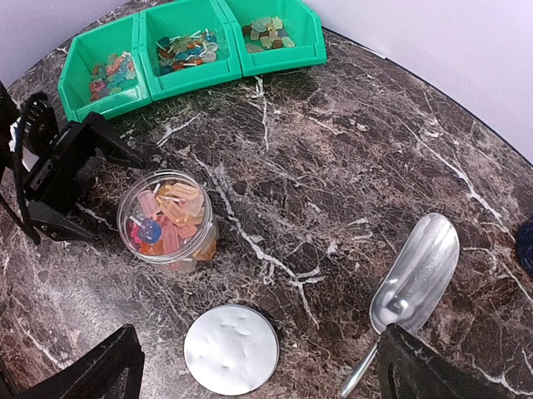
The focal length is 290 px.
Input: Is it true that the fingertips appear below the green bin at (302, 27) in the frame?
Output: yes
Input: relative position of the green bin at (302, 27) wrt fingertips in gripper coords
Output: 0.063 meters to the right, then 0.161 meters up, then 0.381 meters forward
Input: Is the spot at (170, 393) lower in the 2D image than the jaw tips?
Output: yes
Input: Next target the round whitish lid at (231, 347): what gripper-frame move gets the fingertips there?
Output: 0.024 meters to the left, then 0.123 meters down, then 0.084 meters forward
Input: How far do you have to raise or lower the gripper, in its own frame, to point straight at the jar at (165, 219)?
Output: 0.031 meters down
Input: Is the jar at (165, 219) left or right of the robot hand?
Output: left
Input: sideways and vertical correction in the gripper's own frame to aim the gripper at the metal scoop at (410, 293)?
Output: 0.122 meters to the right, then 0.067 meters down
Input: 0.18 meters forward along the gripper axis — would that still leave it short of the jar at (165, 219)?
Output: no
